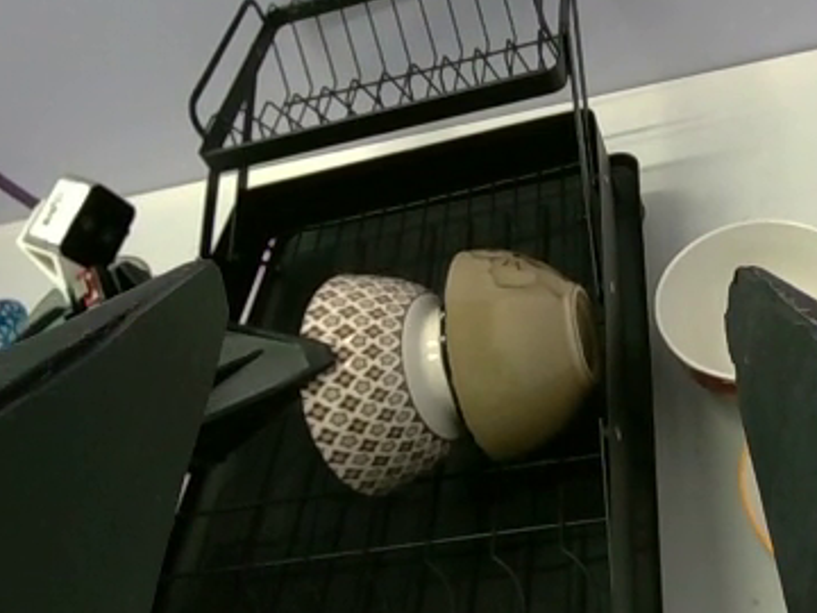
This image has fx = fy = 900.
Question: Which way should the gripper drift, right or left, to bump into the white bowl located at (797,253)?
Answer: right

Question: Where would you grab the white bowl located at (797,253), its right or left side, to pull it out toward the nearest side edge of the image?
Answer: right

